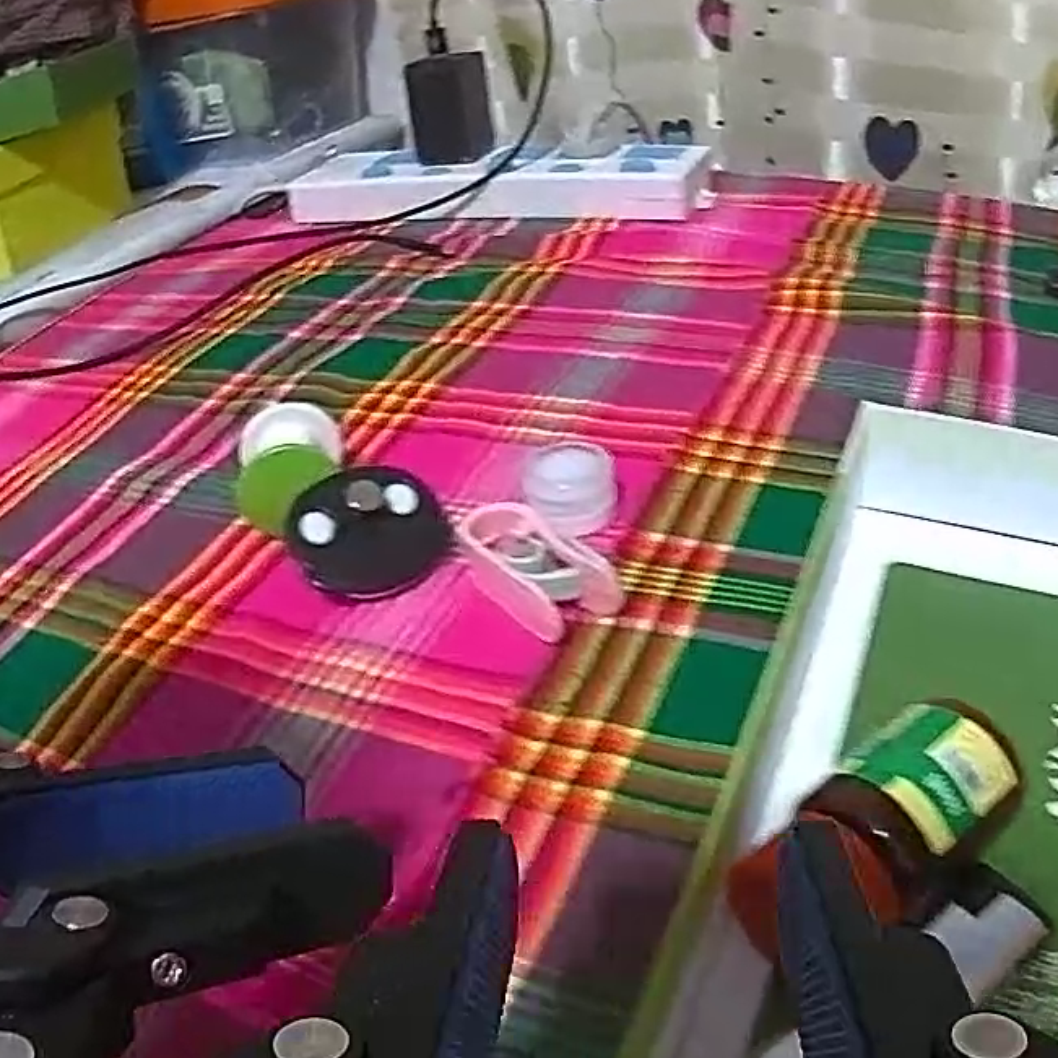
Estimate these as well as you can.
Question: Is the pink clip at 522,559 narrower than a width of 40 mm?
Answer: yes

Question: Starting from the pink clip, which way in the image do you go to reach the box at 34,98: up or down?
Answer: up

Question: To place the pink clip at the box at 34,98, which direction across the image would it travel, left or right?
Answer: left

Question: does moving the box at 34,98 to the pink clip mean bringing it closer to the camera or farther from the camera?
Answer: closer

